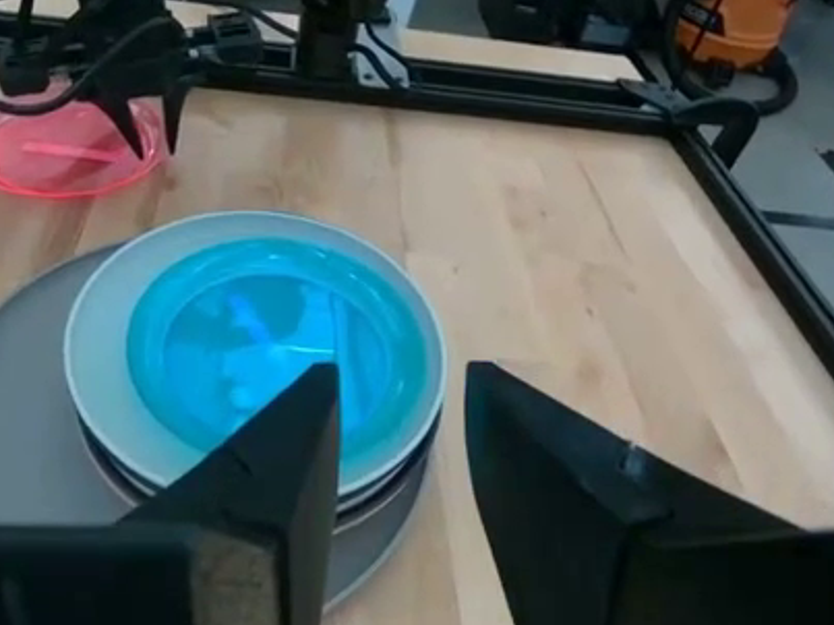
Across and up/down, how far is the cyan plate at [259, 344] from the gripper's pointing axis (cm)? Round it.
left: 5 cm, then down: 11 cm
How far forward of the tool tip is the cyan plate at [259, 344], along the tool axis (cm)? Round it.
23 cm
